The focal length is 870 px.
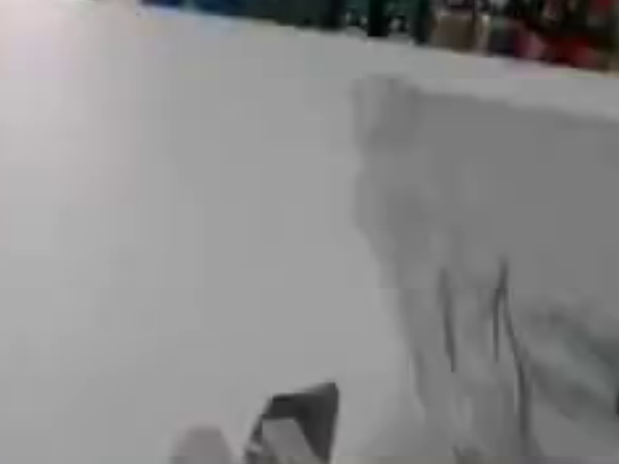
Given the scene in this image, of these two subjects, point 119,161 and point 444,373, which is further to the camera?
point 119,161

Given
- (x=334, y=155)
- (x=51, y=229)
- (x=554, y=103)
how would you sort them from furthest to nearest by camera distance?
(x=554, y=103) → (x=334, y=155) → (x=51, y=229)

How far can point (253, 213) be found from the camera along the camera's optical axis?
1.247 ft

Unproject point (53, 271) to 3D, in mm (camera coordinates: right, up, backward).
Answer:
(-93, -14, -337)

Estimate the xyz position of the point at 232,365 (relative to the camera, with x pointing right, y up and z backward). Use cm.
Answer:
(-2.5, -4.6, -30.6)

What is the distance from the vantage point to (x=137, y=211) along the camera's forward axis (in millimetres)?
373

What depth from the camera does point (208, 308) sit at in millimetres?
329

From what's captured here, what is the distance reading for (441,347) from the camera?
32.2 centimetres

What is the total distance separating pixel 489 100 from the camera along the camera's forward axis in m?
0.499

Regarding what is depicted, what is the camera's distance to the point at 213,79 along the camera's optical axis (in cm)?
47.8

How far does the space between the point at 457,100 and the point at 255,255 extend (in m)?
0.192

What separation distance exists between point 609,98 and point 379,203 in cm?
21.0

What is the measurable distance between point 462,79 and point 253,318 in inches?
9.90

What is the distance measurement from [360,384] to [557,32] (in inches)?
45.34

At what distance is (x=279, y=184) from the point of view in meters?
0.402

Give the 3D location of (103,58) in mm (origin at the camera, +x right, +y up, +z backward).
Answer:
(-109, 94, -482)

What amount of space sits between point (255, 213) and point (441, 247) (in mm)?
82

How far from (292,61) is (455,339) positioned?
9.38 inches

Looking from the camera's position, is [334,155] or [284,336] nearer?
[284,336]

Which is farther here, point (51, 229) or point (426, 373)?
point (51, 229)

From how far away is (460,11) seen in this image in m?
1.286

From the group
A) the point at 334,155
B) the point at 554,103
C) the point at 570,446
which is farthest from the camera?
the point at 554,103

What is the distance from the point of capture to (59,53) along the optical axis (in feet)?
1.569
